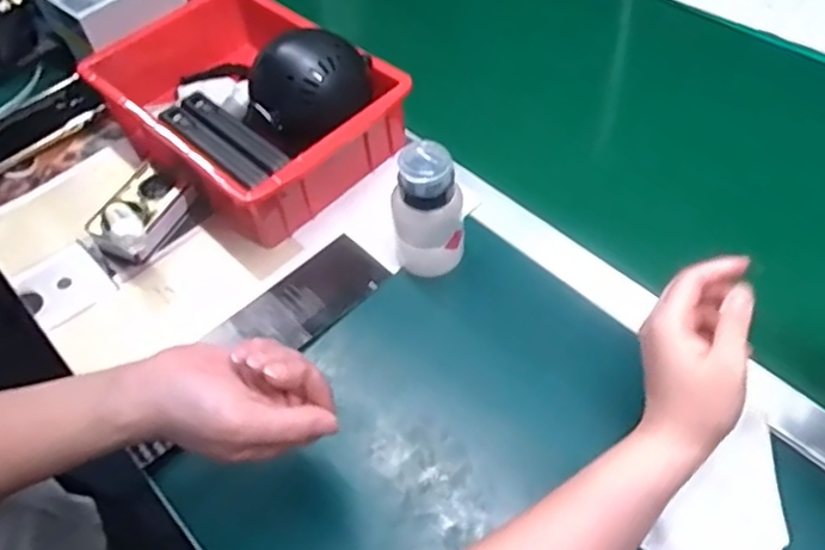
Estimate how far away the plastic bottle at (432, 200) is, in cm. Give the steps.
Opposite edges: (424, 139), (431, 278)
Real size: about 11.6 cm
Size in the image = sqrt((431 - 424)^2 + (278 - 139)^2) = 139 px
Focal length: about 700 px
Depth = focal length * real size / size in the image = 700 * 11.6 / 139 = 58.4 cm
